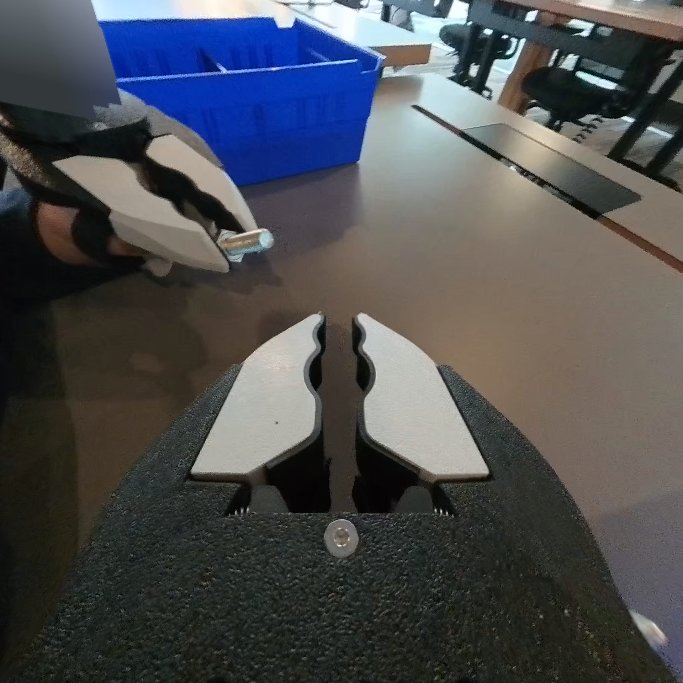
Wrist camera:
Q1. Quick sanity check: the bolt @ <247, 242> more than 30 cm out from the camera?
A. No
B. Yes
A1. A.

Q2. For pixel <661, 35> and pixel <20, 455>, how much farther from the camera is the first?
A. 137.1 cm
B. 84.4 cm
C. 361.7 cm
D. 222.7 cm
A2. B.

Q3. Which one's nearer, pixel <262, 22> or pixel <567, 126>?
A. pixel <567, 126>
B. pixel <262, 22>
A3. B.

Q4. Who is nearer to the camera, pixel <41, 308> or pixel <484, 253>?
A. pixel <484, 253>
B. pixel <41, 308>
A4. B.

